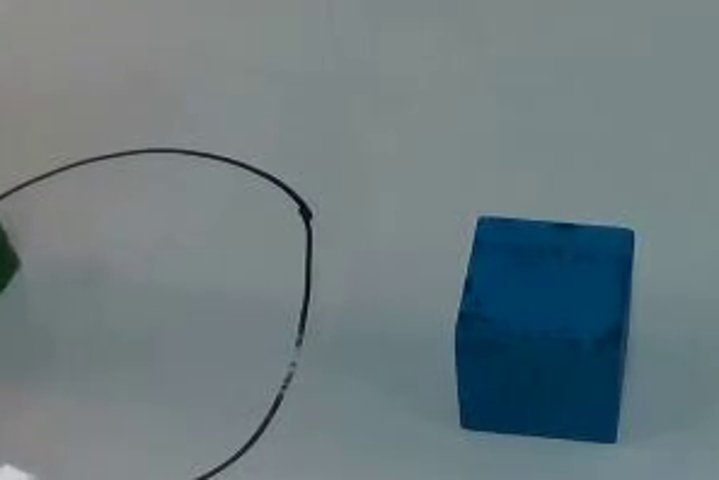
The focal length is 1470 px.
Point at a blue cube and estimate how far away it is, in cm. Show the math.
Pixel: (550, 287)
Endpoints: (532, 436), (552, 223)
Size in pixels = √((552 − 532)² + (436 − 223)²) = 214 px
Real size ≈ 6.8 cm
Distance = focal length × real size ÷ size in pixels = 1470 × 6.8 ÷ 214 = 46.7 cm
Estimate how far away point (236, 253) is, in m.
0.527
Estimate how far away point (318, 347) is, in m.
0.497
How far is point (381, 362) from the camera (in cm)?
49.3
